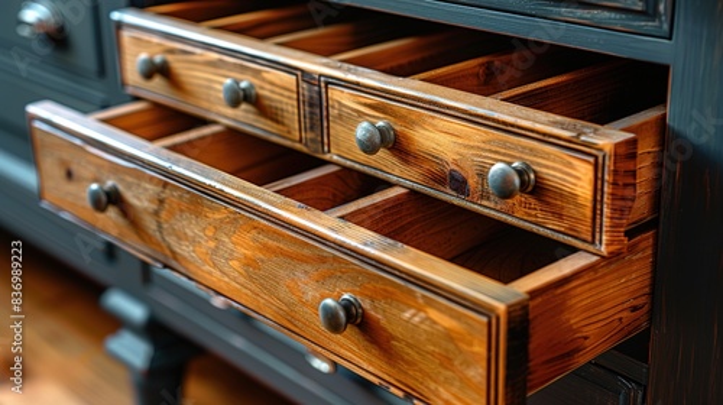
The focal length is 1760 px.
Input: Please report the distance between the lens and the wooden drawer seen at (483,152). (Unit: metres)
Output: 1.72
